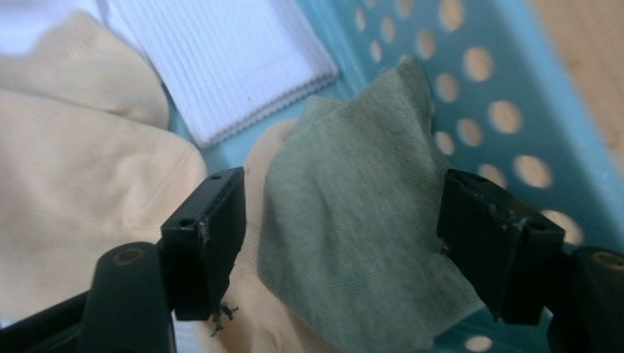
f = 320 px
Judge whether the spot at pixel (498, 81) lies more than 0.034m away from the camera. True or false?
true

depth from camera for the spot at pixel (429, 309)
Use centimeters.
10.3

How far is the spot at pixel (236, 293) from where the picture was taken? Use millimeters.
128

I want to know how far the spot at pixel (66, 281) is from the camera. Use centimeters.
11.6

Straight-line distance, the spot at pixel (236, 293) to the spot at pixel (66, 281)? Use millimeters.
61

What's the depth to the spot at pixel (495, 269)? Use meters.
0.069

